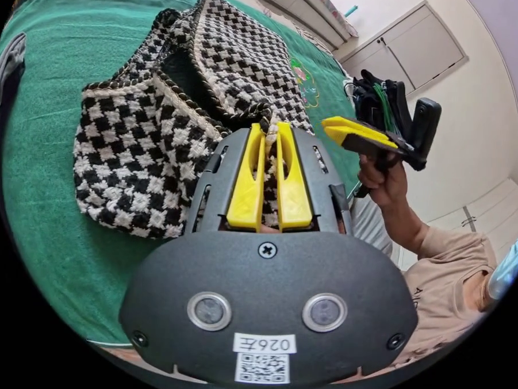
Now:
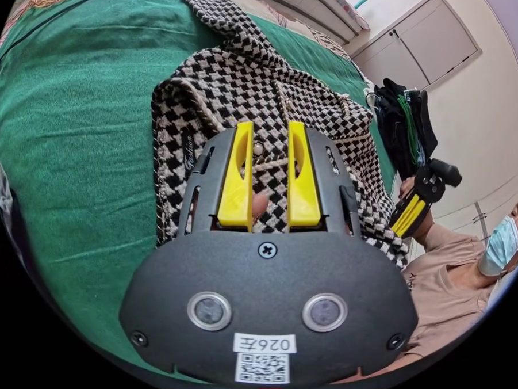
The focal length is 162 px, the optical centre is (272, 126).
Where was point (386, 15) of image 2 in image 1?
[375, 24]
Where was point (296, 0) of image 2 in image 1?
[288, 2]
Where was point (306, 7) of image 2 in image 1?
[296, 10]
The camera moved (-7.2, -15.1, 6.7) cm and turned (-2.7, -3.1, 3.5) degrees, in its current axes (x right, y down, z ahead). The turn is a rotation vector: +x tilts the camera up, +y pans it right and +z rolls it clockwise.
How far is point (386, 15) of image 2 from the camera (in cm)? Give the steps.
Match in image 1: (375, 24)
Lens distortion: too large to triangulate
Depth ≈ 166.8 cm
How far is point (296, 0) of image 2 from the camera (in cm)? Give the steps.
Match in image 1: (288, 2)
Lens distortion: too large to triangulate
Depth ≈ 114.7 cm
